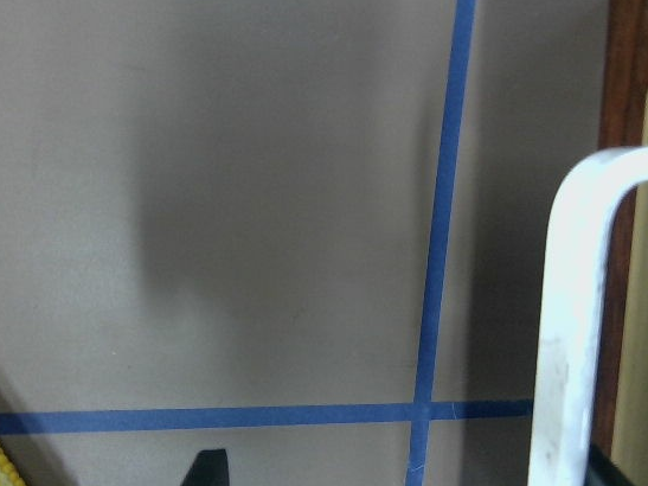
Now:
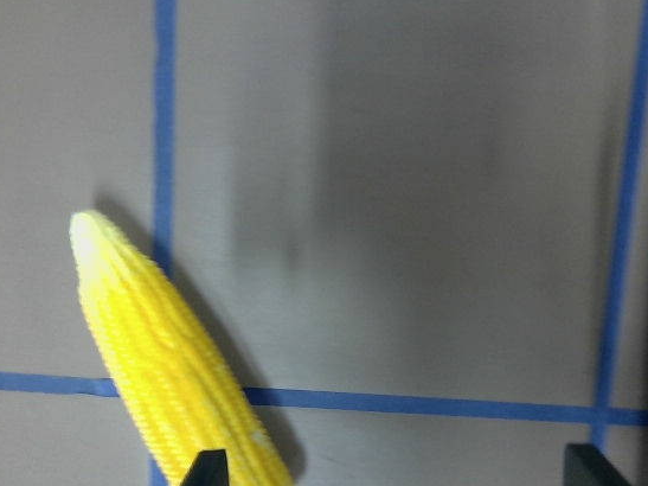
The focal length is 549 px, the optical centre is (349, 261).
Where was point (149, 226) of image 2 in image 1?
out of view
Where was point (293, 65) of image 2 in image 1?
out of view
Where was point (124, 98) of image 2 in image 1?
out of view
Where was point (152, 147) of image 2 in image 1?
out of view
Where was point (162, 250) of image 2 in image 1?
out of view
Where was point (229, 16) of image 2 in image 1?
out of view
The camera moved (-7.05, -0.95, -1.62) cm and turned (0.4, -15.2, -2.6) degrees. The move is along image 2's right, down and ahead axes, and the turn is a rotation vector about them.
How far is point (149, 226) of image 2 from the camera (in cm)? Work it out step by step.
In image 1: out of view, so can't triangulate
Depth: about 27.0 cm
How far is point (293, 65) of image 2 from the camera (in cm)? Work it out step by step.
In image 1: out of view, so can't triangulate
Depth: about 25.9 cm
